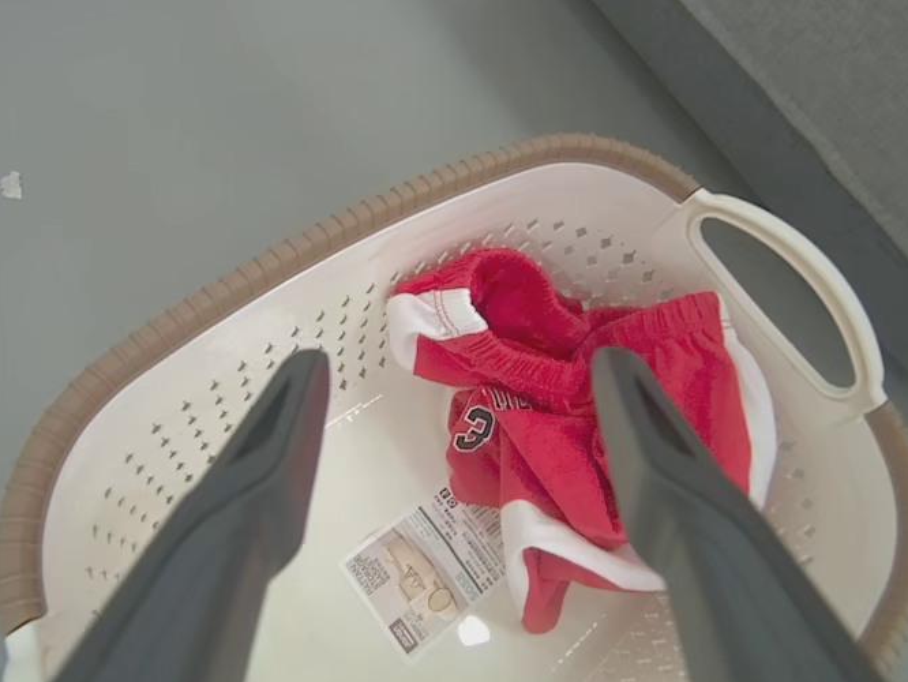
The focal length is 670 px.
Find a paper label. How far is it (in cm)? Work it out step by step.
Position in the image: (426, 568)
Edges: (398, 520), (468, 607)
Span in the image = sqrt((468 - 398)^2 + (607 - 520)^2) = 112 px
Actual span: about 5.7 cm
Depth = focal length * actual span / span in the image = 670 * 5.7 / 112 = 34.1 cm
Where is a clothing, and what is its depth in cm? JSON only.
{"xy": [492, 336], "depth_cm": 29.1}
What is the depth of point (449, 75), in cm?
49.8
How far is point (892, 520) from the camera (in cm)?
23.9
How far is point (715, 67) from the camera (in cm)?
39.0
